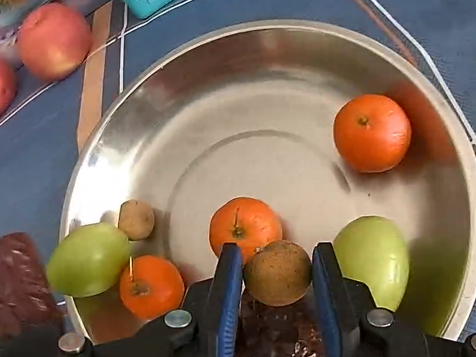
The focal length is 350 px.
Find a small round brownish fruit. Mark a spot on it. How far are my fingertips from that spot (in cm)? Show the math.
Where the fingertips would meet: at (276, 259), depth ≈ 12.9 cm
Small round brownish fruit: at (279, 271), depth ≈ 11.5 cm
Ahead = object depth - fingertip depth = 11.5 - 12.9 = -1.4 cm
Right of the fingertips ≈ 0.1 cm
Down from the fingertips ≈ 0.0 cm
Distance = √(ahead² + right² + down²) = √((-1.4)² + 0.1² + 0.0²) = 1.4 cm
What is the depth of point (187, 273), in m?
0.188
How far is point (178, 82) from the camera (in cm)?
21.7
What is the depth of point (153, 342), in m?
0.067
